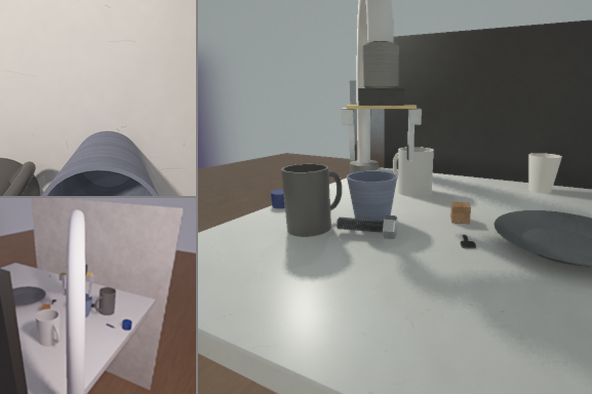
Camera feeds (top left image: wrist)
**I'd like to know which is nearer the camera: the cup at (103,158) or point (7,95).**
the cup at (103,158)

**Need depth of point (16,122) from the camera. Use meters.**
0.25 meters

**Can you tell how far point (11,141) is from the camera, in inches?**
10 inches

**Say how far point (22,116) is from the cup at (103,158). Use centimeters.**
10 centimeters

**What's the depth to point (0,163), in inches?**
10 inches

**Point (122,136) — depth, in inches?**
9 inches

